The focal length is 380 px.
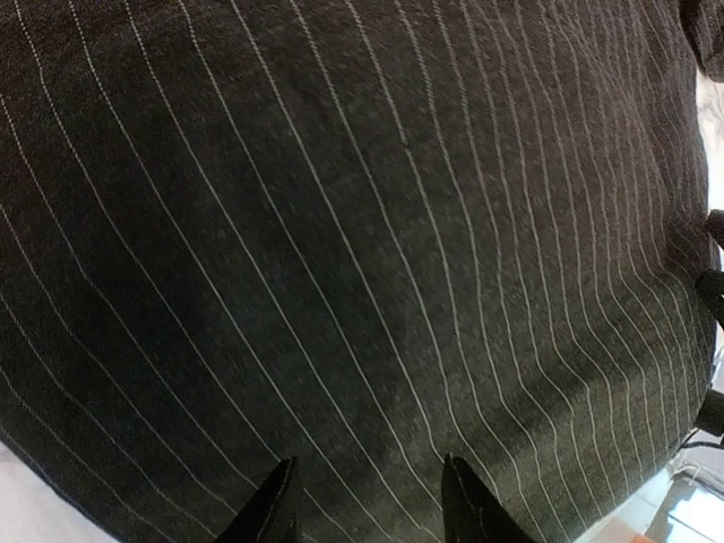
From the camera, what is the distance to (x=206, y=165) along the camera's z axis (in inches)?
3.10

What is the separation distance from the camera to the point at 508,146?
0.114 m

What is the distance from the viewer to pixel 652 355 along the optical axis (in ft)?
0.503

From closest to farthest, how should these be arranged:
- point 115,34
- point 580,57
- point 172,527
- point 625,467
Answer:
point 115,34, point 172,527, point 580,57, point 625,467

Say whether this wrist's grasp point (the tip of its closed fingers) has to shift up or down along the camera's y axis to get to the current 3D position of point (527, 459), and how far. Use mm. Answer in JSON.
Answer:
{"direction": "down", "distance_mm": 24}

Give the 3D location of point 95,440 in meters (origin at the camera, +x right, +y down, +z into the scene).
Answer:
(-0.071, 0.042, 0.075)

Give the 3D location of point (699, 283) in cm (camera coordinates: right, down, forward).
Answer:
(19.5, 0.2, 16.7)

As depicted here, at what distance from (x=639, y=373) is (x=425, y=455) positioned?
0.383 ft

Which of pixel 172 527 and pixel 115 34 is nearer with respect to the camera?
pixel 115 34

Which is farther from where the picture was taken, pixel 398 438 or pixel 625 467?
pixel 625 467

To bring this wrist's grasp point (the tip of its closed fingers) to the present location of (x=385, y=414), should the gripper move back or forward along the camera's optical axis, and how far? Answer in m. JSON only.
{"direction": "forward", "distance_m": 0.020}

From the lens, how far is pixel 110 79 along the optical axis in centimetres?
6.4

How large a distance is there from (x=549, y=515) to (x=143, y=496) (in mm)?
172

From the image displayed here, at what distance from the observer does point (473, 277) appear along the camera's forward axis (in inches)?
4.59

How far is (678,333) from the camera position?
157 millimetres

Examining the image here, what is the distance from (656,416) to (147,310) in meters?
0.227

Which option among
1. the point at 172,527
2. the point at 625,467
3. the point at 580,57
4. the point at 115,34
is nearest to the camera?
the point at 115,34

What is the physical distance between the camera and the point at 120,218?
7.2 cm

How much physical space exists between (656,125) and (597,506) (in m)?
0.210

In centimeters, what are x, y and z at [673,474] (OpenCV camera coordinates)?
(61.4, 39.3, 52.9)

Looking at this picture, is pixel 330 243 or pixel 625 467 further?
pixel 625 467

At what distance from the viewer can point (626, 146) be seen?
146mm

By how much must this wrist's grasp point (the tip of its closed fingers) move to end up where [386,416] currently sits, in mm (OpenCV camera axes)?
(4, -10, 21)

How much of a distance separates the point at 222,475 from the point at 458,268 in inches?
3.67

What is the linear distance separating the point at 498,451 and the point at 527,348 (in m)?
0.044

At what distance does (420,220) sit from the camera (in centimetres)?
10.4

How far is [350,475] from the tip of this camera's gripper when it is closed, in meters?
0.024
